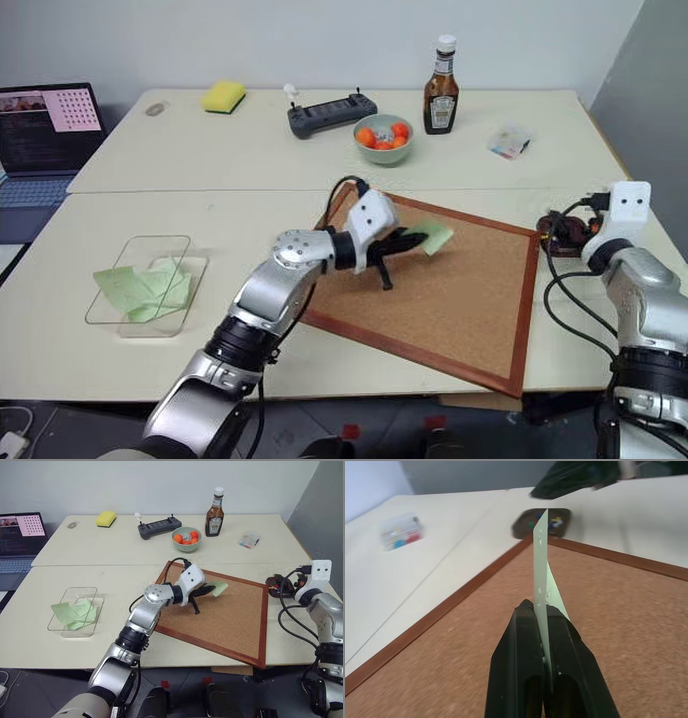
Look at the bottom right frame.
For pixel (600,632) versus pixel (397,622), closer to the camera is pixel (600,632).
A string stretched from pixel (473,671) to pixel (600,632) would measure 0.11 m.
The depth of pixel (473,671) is 0.17 m.
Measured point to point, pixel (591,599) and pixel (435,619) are 0.16 m apart.
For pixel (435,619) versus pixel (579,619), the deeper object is pixel (435,619).
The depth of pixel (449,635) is 0.20 m.
